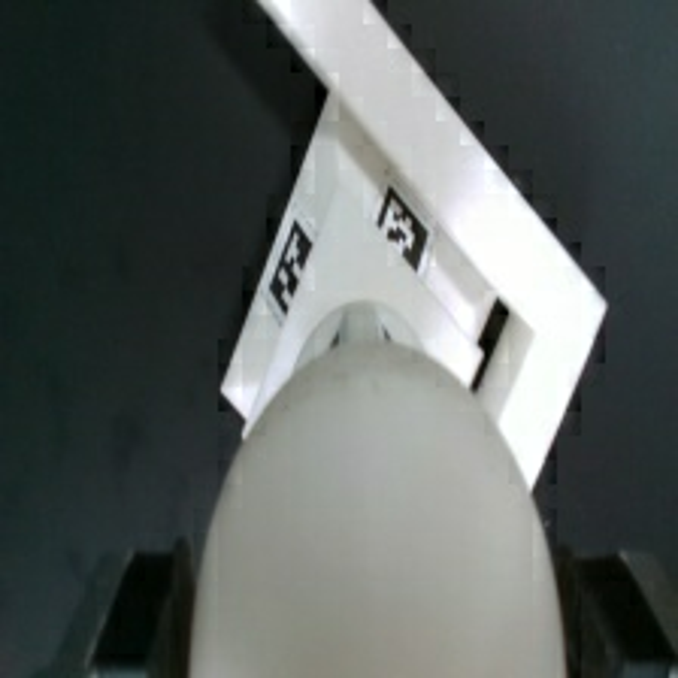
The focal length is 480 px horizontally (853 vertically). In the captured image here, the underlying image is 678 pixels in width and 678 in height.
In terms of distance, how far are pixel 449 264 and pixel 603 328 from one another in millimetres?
73

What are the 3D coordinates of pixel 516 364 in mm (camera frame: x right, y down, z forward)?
(65, 7, 181)

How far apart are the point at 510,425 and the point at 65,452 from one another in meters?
0.193

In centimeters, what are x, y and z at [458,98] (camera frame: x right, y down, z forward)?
(4.8, -5.5, 19.9)

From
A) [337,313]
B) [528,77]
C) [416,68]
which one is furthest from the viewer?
[528,77]

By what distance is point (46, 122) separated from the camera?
203mm

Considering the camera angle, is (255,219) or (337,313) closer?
(337,313)

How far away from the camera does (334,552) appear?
0.064 meters

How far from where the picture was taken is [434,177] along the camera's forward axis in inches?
6.78

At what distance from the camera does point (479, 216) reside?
0.571 feet

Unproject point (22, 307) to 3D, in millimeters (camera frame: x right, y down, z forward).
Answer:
(-141, -6, 211)

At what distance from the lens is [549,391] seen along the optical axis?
181 millimetres

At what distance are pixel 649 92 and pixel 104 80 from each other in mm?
227

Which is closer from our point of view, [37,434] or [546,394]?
[546,394]

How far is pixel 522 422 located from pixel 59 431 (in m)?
0.199

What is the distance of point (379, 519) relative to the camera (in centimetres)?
6.4

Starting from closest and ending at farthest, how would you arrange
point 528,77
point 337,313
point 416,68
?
point 337,313, point 416,68, point 528,77

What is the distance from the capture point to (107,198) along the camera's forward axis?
0.205m

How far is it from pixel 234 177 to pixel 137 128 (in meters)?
0.042

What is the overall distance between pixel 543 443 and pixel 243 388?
119mm

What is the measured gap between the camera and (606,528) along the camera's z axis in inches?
8.51

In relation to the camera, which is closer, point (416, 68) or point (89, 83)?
point (416, 68)

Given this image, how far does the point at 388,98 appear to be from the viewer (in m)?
0.169
